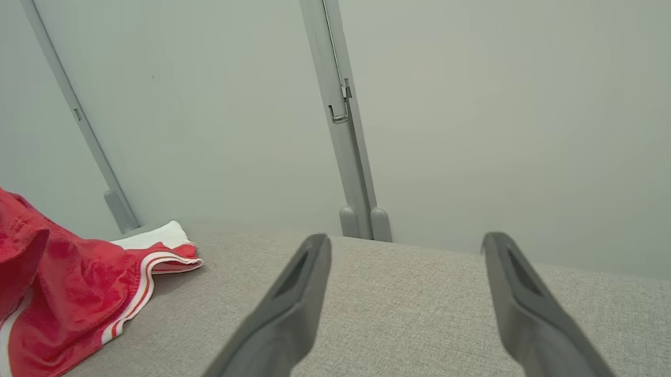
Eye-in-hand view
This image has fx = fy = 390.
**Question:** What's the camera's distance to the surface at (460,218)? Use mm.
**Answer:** 674 mm

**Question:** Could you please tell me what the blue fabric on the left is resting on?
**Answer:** The fabric is red; it's on a grey-beige surface.

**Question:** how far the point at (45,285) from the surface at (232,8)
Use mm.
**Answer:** 576 mm

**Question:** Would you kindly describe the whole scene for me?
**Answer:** The view looks across a flat, textured grey-beige surface, with two grey gripper fingers at the bottom edge. Some red fabric with white trim lies on the left, next to something white. Behind the surface are plain pale panels separated by slanted grey uprights, one of which has a small metal fitting.

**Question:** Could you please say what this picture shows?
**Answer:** A gripper's two grey fingers reach over a grey-beige surface, with red and white fabric on the left and pale panels behind.

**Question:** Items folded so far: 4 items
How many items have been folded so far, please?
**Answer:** 4 items

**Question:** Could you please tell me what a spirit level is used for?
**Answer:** A spirit level is used to check whether a surface is perfectly horizontal or vertical.

